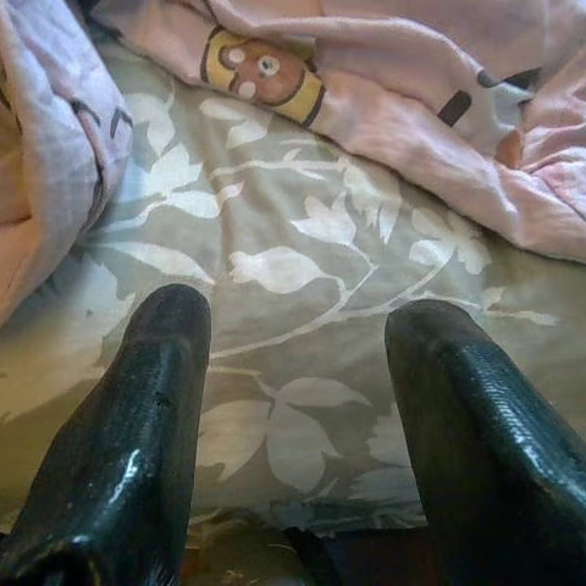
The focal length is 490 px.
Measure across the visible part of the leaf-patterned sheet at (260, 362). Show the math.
Actual size ≈ 21.0 cm
Opposite edges: (259, 511), (263, 112)
Apparent size = √((263 − 259)² + (511 − 112)²) = 399 px
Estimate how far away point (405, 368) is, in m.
0.095
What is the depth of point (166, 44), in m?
0.272
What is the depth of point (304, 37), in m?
0.266
